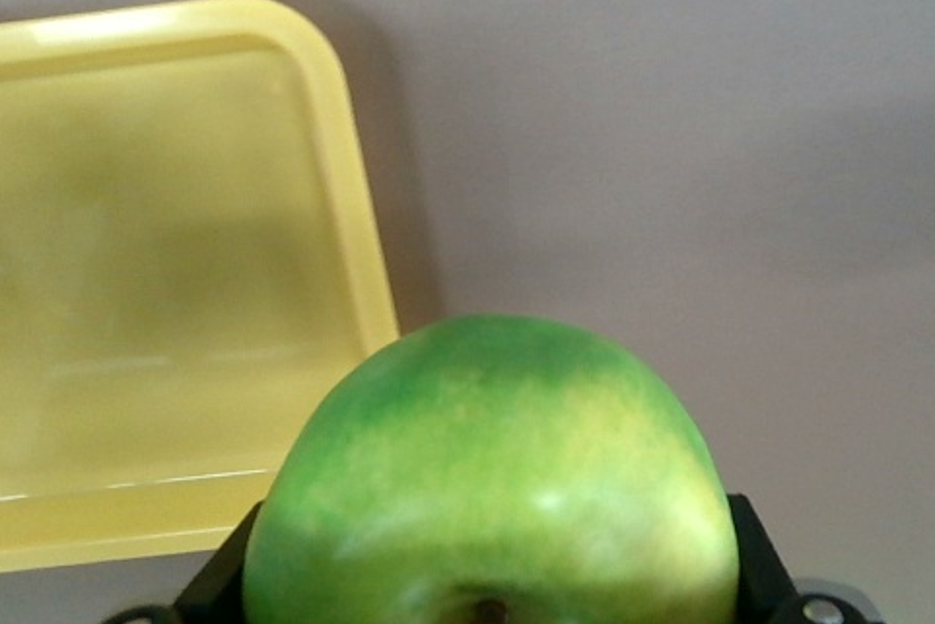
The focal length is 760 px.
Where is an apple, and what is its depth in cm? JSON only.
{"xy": [494, 525], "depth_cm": 10.4}
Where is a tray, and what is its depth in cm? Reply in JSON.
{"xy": [156, 278], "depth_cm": 34.8}
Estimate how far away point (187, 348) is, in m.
0.363
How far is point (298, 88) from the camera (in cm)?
31.4
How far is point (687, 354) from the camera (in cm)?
37.9
